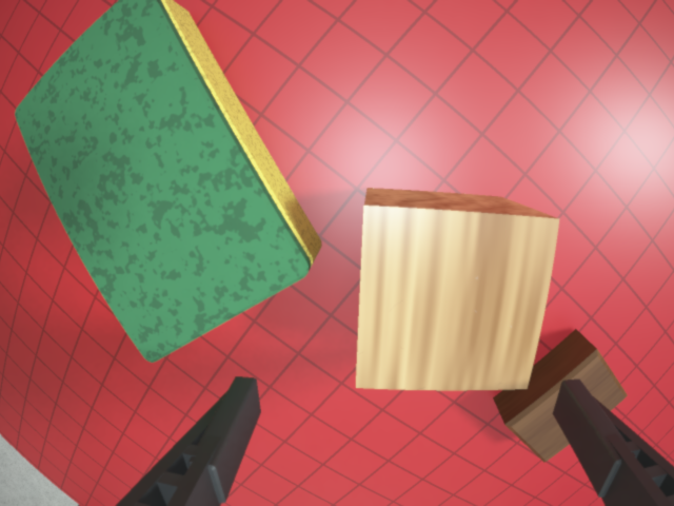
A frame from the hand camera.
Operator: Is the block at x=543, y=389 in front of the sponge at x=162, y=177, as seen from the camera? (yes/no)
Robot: No.
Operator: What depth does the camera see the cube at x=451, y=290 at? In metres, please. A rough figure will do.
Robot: Approx. 0.08 metres.
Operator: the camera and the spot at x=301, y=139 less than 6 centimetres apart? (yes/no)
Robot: No.
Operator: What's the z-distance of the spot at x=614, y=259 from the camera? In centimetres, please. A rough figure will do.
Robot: Approx. 12 centimetres.
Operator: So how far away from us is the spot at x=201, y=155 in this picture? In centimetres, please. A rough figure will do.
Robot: Approx. 9 centimetres.
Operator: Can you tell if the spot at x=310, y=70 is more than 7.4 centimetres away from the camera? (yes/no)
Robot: Yes.
